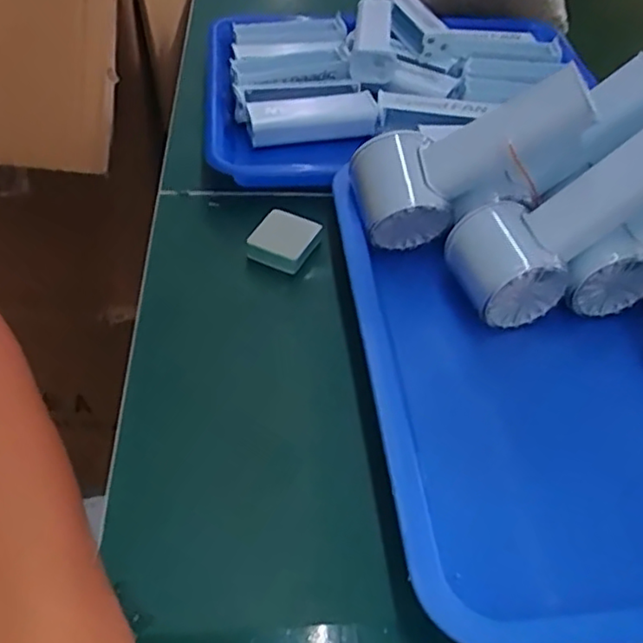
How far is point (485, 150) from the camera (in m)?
0.380
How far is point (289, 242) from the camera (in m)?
0.431
